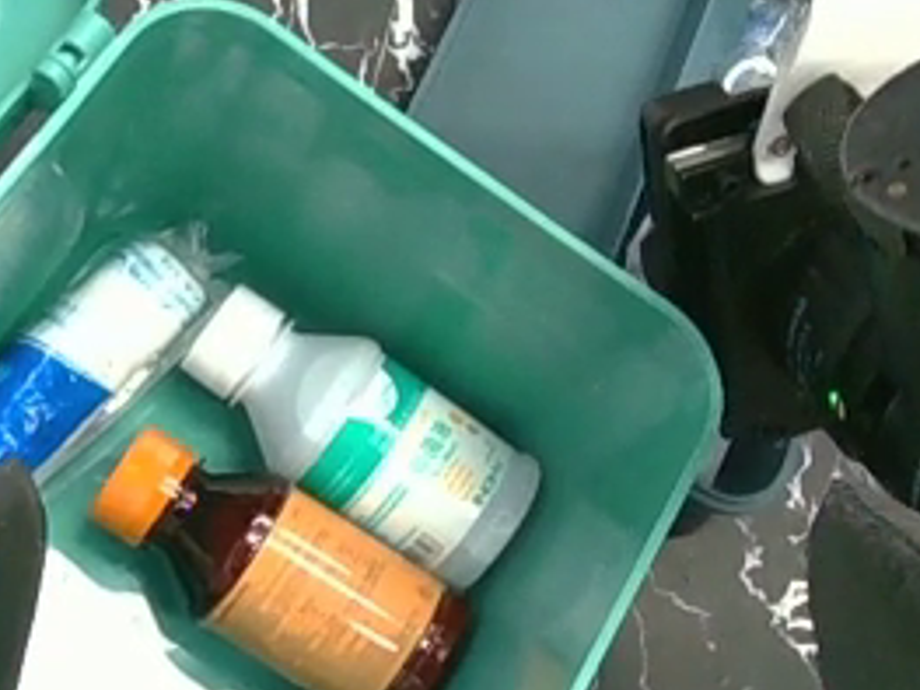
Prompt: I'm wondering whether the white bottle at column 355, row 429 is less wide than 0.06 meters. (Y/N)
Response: Y

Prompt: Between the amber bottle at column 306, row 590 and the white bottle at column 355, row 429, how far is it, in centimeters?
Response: 4.4 centimeters

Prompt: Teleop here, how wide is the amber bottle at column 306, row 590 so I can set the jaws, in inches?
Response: 1.6 inches

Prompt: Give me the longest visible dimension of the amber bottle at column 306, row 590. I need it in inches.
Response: 3.9 inches

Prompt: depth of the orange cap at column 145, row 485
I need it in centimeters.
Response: 34.8 centimeters

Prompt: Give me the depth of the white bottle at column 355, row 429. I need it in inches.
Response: 14.3 inches

